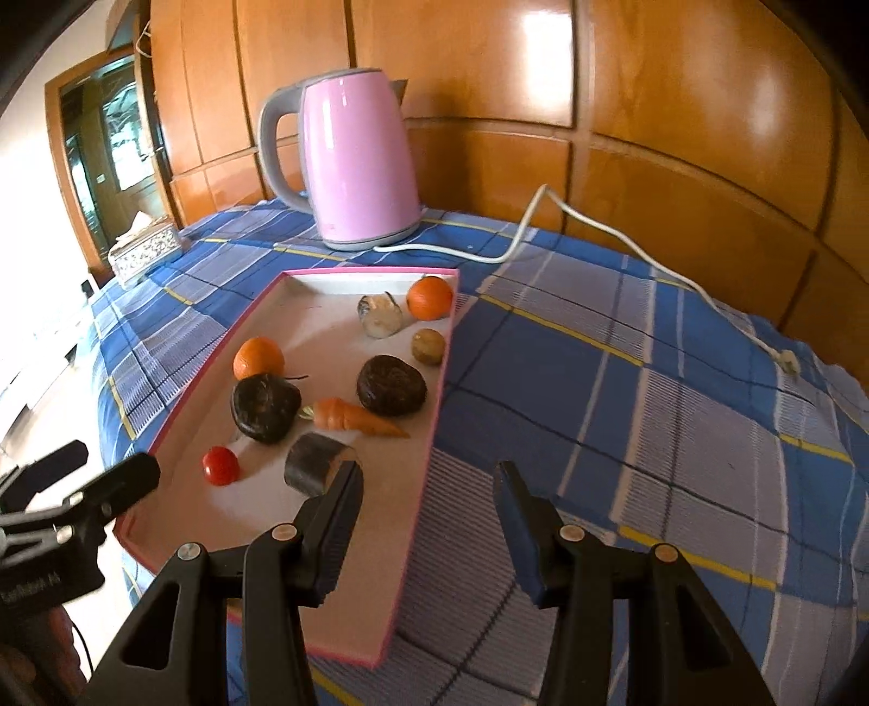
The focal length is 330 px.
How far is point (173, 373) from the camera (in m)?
0.266
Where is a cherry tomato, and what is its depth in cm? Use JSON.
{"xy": [221, 466], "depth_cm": 17.0}
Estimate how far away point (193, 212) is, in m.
0.993
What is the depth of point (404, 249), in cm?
37.6
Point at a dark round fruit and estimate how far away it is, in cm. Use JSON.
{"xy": [390, 388], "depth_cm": 20.4}
